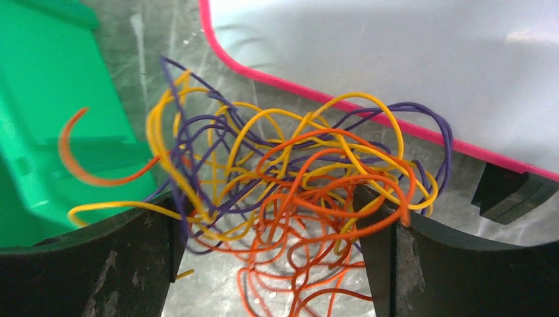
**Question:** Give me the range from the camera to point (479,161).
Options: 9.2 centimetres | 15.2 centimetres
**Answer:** 15.2 centimetres

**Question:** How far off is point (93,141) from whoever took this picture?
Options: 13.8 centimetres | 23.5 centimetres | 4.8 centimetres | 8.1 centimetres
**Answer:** 13.8 centimetres

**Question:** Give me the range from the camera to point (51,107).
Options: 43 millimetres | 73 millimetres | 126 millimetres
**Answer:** 126 millimetres

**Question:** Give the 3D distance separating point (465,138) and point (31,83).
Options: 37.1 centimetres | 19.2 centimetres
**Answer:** 19.2 centimetres

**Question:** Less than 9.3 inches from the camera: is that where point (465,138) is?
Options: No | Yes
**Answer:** Yes

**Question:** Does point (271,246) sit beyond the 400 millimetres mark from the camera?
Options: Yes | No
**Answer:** No

